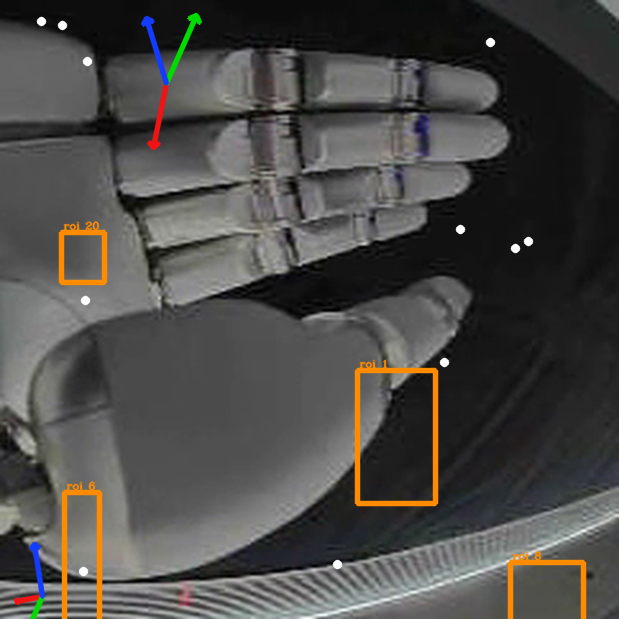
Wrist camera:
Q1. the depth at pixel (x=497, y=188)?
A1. roughly 0.66 meters

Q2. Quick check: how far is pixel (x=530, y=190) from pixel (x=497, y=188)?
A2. roughly 0.08 meters

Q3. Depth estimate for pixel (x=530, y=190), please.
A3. roughly 0.67 meters

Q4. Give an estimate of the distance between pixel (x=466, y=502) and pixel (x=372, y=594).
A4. roughly 0.55 meters

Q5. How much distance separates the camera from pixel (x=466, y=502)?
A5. roughly 1.32 meters

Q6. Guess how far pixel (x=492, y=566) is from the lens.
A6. roughly 1.41 meters

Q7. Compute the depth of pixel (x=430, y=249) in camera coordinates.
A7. roughly 0.70 meters

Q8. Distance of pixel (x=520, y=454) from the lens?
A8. roughly 1.22 meters

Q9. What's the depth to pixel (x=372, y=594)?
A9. roughly 1.22 meters

